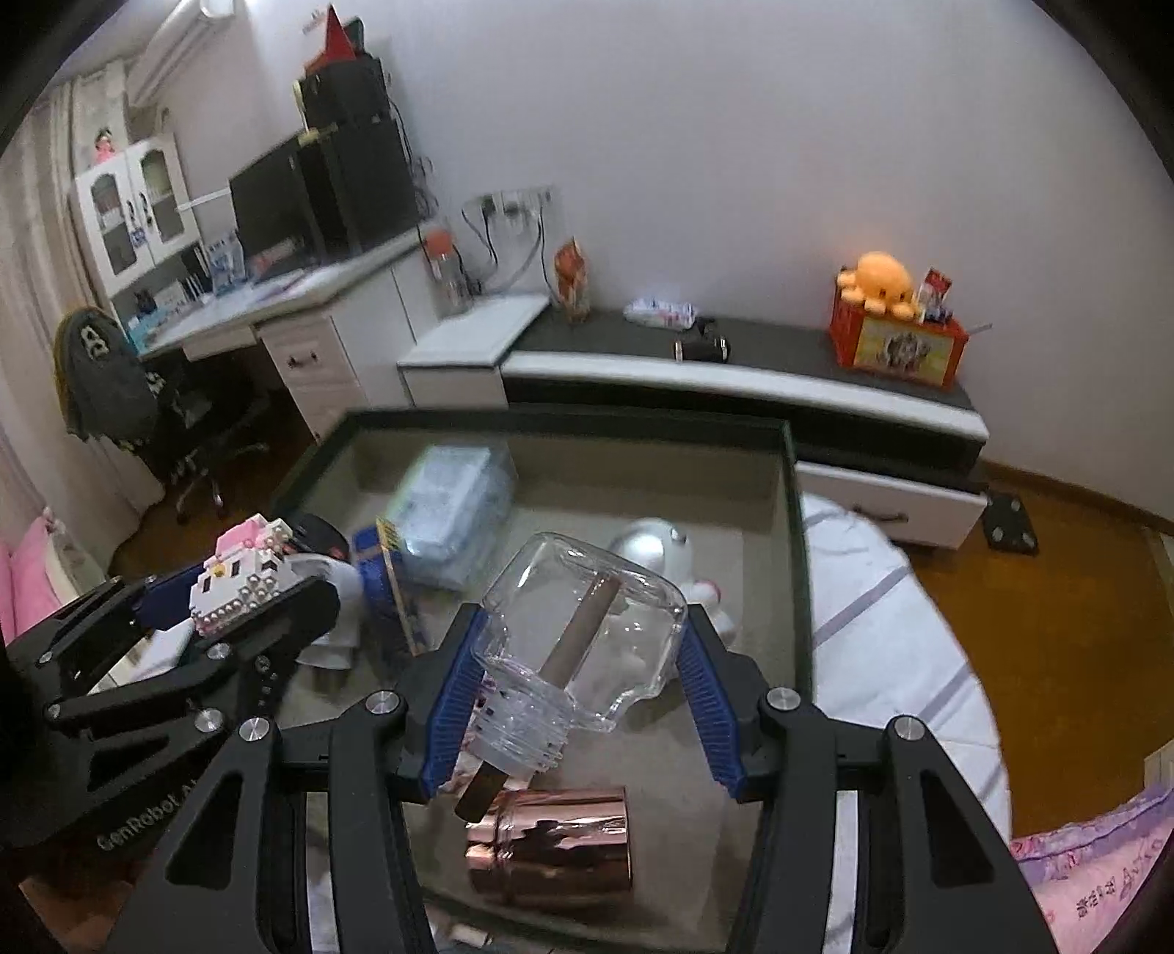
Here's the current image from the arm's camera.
- the brown tube seen at (580, 638) or the plastic-wrapped packet seen at (456, 506) nearer to camera
- The brown tube, it seems.
- Before I do anything, I need to know how wide the plastic-wrapped packet seen at (456, 506) is. Answer in millimetres. Roughly is fine.
- I'd say 70mm.
- Estimate the distance from the camera to the shiny copper-coloured metal cylinder seen at (551, 845). Answer in millimetres. Roughly is fine.
- I'd estimate 108mm.
